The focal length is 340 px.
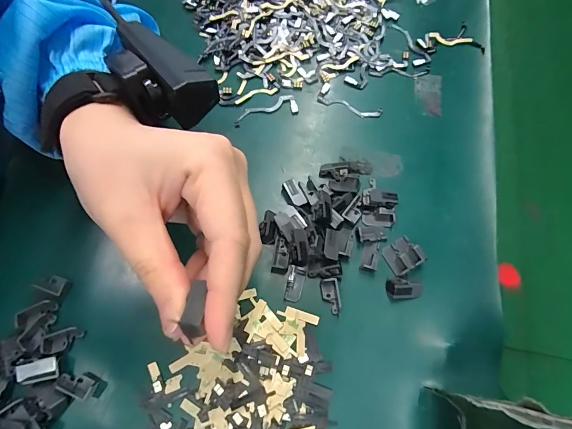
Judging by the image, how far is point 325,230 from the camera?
0.761 feet

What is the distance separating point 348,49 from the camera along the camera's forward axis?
299 millimetres

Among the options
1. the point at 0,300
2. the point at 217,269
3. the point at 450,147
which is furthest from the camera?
the point at 450,147

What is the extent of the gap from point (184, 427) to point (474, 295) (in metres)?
0.20

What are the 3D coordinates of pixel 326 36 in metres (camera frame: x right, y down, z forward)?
(0.036, -0.160, 0.307)

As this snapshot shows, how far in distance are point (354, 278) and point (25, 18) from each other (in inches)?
9.76

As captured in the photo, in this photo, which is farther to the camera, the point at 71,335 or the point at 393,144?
the point at 393,144

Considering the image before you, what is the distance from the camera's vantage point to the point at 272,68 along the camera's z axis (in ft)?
0.96

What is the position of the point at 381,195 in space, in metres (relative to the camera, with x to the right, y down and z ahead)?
(0.066, -0.014, 0.240)

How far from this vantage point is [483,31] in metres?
0.31

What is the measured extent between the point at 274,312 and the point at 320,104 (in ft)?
0.56

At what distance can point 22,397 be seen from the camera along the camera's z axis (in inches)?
7.67

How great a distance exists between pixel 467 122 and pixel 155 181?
0.810 ft

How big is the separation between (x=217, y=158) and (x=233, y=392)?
140mm

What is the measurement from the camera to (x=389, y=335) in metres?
0.22

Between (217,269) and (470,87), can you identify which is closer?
(217,269)

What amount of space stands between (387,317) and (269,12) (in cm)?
27.4

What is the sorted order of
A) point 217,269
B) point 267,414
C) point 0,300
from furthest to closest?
point 0,300, point 267,414, point 217,269

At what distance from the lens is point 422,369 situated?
0.21 metres

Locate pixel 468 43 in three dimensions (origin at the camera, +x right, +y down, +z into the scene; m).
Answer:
(0.165, -0.154, 0.309)

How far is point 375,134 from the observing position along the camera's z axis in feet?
0.90

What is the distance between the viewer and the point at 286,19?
305 millimetres

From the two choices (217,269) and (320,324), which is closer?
(217,269)
